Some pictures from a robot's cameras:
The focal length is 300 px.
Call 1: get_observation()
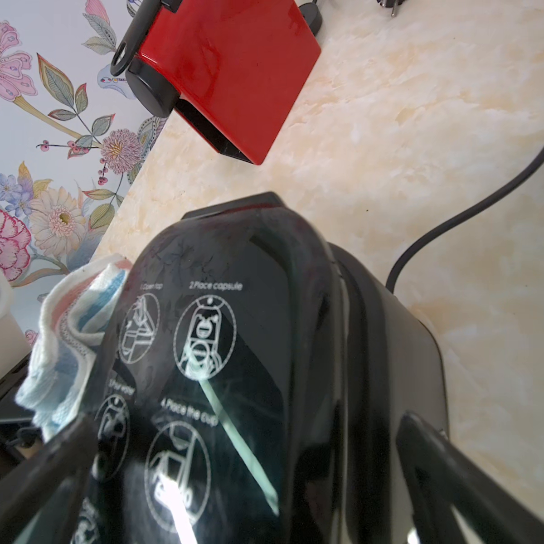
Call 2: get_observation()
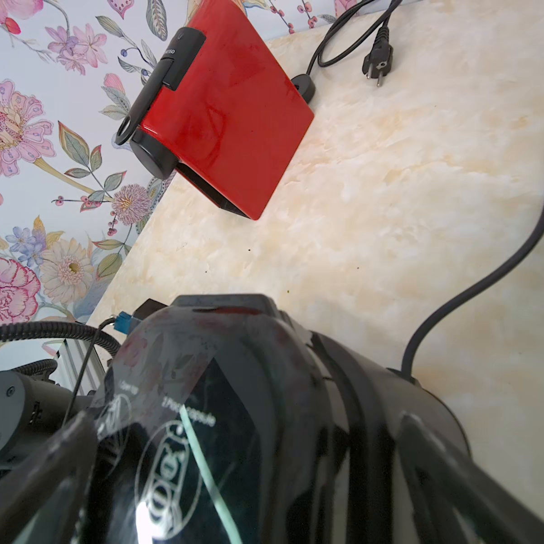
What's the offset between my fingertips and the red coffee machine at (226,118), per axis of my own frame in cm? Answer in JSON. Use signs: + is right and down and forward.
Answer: {"right_cm": -3, "down_cm": -7, "forward_cm": 36}
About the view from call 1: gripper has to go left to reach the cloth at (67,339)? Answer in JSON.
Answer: {"result": true}
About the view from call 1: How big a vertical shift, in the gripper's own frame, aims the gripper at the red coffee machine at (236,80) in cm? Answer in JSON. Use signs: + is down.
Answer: {"down_cm": -11}
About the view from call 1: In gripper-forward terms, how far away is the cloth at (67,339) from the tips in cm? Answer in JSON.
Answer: {"result_cm": 5}
